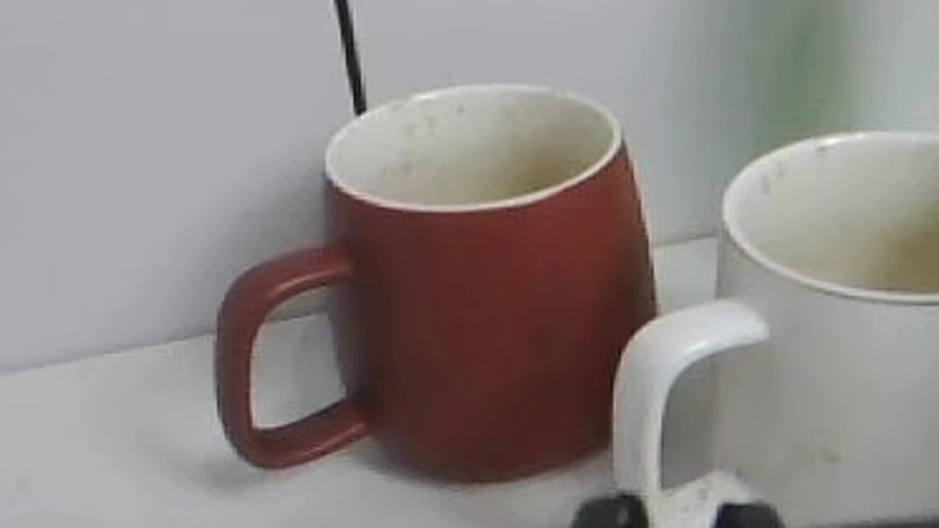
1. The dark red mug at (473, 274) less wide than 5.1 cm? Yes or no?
no
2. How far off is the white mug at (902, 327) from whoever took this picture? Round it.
approximately 25 cm
